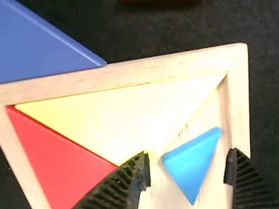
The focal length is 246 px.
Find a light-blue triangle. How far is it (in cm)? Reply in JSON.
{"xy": [192, 162], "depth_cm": 13.7}
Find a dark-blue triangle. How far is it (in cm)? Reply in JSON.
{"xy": [38, 49], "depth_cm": 10.7}
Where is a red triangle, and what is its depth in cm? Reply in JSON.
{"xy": [49, 157], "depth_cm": 12.7}
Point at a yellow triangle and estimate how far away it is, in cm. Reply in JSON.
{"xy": [122, 117], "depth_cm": 12.4}
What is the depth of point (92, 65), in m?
0.112
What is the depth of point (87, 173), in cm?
13.2
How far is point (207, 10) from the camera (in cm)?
11.5
